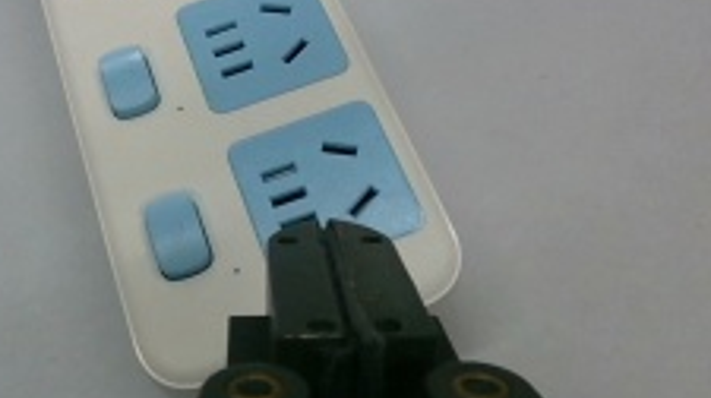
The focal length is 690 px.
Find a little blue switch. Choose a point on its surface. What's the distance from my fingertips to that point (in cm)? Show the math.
Where the fingertips would meet: at (327, 276), depth ≈ 11.4 cm
Little blue switch: at (178, 238), depth ≈ 14.6 cm
Forward = object depth - fingertip depth = 14.6 - 11.4 = 3.2 cm
Right of the fingertips ≈ -2.9 cm
Down from the fingertips ≈ -0.6 cm
Straight-line distance = sqrt(forward^2 + right^2 + down^2) = sqrt(3.2^2 + (-2.9)^2 + (-0.6)^2) = 4.4 cm
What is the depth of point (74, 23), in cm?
17.3
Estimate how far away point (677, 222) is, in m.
0.17
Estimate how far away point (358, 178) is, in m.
0.15
